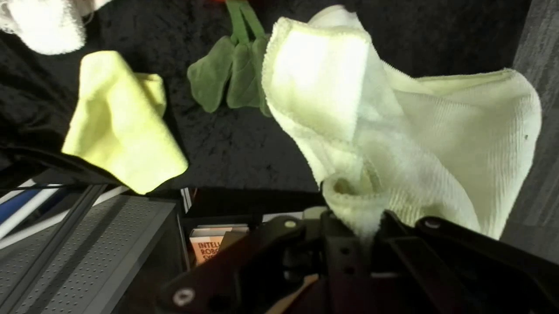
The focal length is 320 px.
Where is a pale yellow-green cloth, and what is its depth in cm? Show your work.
Pixel: (119, 138)
Edges: (104, 169), (156, 74)
Span in pixels = √((156 - 104)² + (169 - 74)²) = 108 px
Real span ≈ 13.5 cm
Depth = focal length · real span / span in pixels = 320 · 13.5 / 108 = 40.0 cm
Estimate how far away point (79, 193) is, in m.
1.354
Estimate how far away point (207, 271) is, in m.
0.094
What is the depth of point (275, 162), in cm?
42.1
